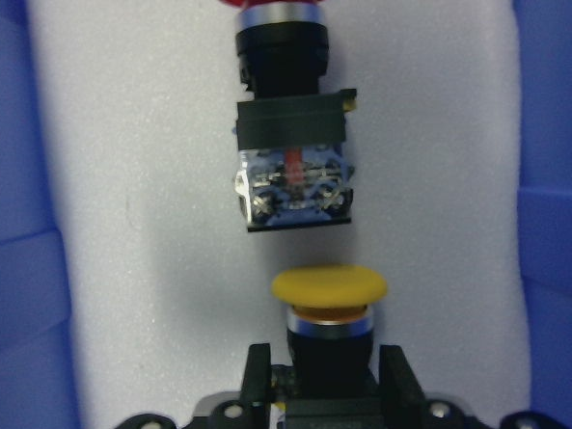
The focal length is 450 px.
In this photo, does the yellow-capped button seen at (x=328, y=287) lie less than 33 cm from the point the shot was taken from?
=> yes
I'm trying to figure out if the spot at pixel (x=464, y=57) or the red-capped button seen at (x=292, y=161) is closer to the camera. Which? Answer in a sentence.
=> Checking the spot at pixel (x=464, y=57) against the red-capped button seen at (x=292, y=161), the one with less depth is the red-capped button seen at (x=292, y=161).
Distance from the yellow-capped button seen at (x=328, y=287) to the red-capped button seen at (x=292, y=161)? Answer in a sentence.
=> The segment joining the red-capped button seen at (x=292, y=161) and the yellow-capped button seen at (x=328, y=287) has a length of 4.3 cm.
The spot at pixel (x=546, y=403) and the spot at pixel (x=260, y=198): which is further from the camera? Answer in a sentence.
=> Seen from the camera, of the spot at pixel (x=546, y=403) and the spot at pixel (x=260, y=198) the further one is the spot at pixel (x=546, y=403).
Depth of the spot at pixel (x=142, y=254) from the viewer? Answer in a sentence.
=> Relative to the camera, the spot at pixel (x=142, y=254) sits at a depth of 16.7 cm.
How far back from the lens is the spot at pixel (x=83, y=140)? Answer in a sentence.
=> The range from the camera to the spot at pixel (x=83, y=140) is 16.2 cm.
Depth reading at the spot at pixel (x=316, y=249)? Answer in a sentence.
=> Relative to the camera, the spot at pixel (x=316, y=249) sits at a depth of 16.7 cm.
